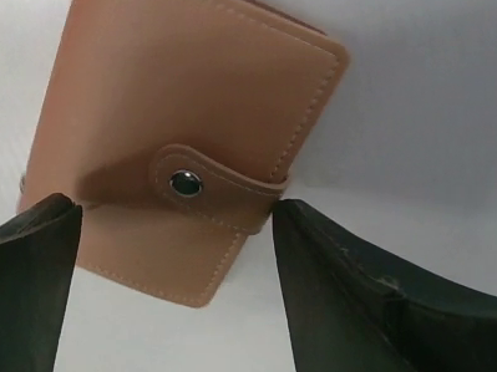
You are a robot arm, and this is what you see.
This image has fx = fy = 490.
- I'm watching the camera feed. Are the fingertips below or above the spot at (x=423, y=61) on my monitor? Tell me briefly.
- In the picture, the fingertips are below the spot at (x=423, y=61).
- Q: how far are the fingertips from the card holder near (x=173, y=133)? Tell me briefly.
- The card holder near (x=173, y=133) is located 2.2 centimetres from the end effector's fingertips.
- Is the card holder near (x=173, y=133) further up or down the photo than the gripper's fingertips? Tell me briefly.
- The card holder near (x=173, y=133) is further up in the photo.
